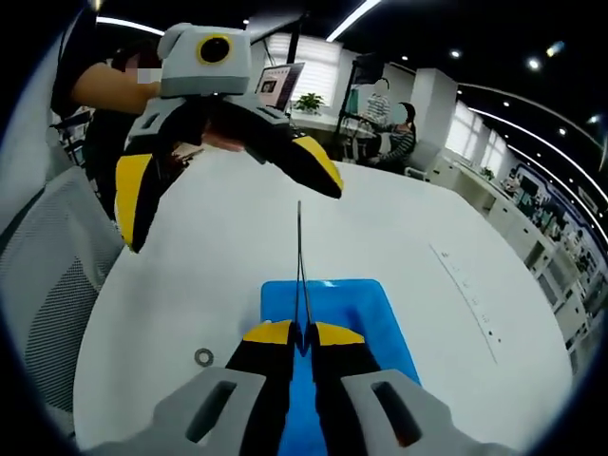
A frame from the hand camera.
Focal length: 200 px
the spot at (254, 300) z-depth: 215 mm
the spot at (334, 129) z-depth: 1882 mm
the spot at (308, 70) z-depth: 3146 mm
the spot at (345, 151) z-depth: 2260 mm
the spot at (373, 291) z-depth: 196 mm
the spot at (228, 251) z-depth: 267 mm
